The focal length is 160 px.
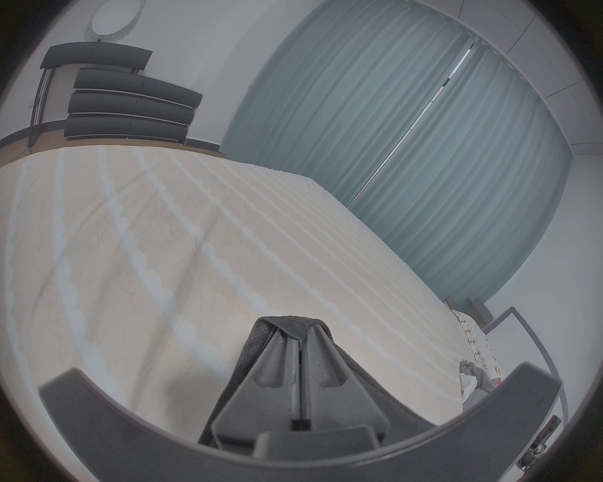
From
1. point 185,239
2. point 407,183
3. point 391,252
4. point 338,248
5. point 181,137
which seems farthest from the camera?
point 181,137

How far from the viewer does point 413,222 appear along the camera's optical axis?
1.155 metres

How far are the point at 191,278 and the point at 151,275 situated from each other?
0.037 meters

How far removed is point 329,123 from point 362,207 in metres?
0.787

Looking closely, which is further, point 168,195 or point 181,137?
point 181,137

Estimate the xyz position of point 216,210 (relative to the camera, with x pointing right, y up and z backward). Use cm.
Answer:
(-13.4, 4.8, -23.7)

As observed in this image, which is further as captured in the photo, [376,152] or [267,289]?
[376,152]

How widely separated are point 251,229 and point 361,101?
58.79 inches

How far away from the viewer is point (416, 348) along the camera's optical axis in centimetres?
27.3

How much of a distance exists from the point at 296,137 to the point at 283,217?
1.330 metres

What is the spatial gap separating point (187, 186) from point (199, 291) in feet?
0.647

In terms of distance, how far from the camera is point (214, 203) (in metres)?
0.248

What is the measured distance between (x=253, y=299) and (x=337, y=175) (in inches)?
52.76

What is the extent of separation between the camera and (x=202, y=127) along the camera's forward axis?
53.59 inches

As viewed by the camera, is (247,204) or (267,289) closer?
(267,289)

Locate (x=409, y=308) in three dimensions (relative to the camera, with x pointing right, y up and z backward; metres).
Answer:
(0.327, -0.205, -0.414)

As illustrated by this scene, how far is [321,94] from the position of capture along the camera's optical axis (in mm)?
1135

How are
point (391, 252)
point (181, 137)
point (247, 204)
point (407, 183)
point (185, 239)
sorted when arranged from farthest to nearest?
point (181, 137)
point (407, 183)
point (391, 252)
point (247, 204)
point (185, 239)

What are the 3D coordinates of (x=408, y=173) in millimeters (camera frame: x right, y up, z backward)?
(840, 525, -1073)

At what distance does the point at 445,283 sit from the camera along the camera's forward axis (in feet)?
3.750

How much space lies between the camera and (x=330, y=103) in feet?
3.726

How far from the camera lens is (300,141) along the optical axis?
1340mm

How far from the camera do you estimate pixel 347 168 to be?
125.2cm
